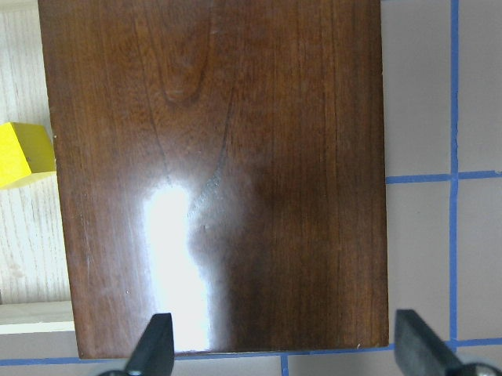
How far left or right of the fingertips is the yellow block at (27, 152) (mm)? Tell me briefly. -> Roughly 220 mm left.
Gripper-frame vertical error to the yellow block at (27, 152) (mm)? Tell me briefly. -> Roughly 71 mm up.
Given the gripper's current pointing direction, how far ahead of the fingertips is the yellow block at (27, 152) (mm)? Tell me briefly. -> Roughly 179 mm.
